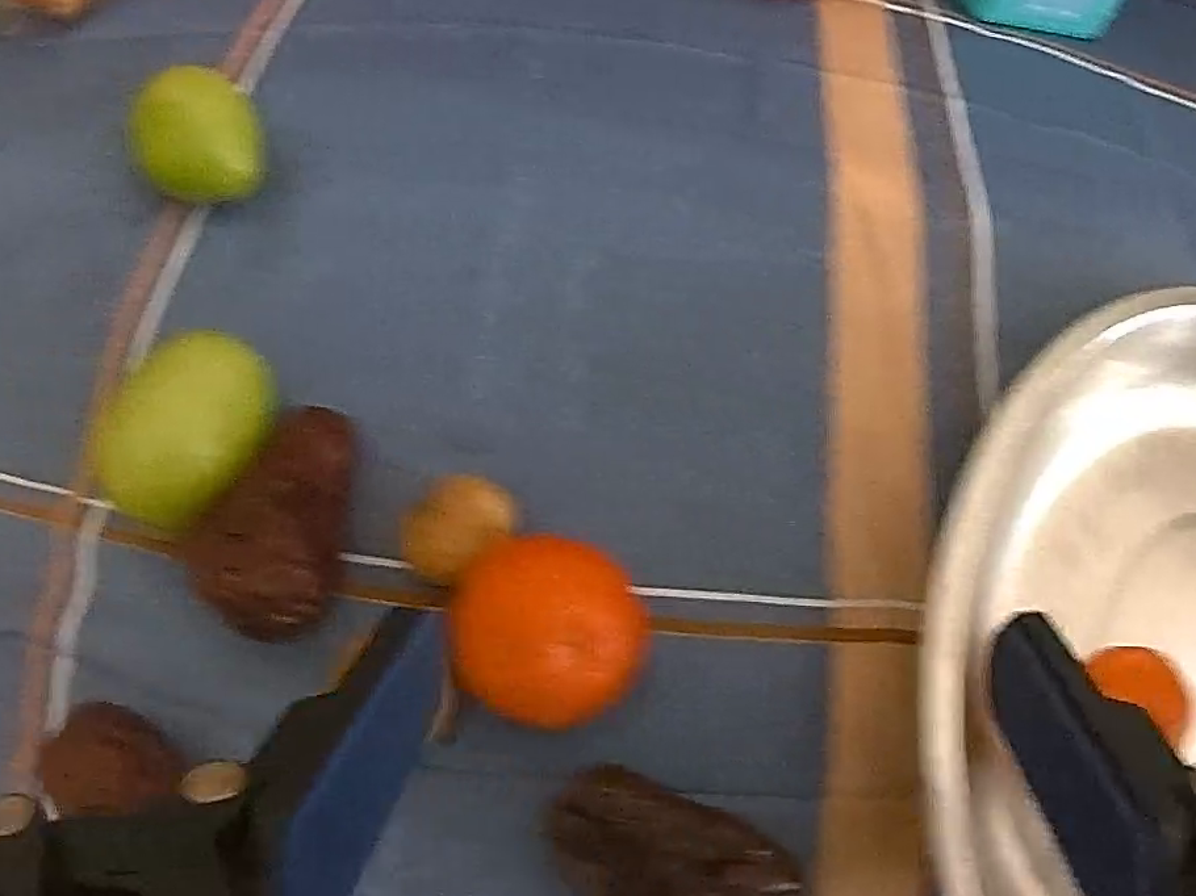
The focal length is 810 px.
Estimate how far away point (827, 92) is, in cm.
25.2
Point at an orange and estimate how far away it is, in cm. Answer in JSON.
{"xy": [546, 622], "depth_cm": 14.9}
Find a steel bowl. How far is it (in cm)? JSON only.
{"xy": [1195, 480], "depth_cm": 21.6}
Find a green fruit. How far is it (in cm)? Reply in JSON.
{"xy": [187, 421], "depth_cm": 15.3}
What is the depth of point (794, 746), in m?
0.172
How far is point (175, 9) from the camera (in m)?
0.240
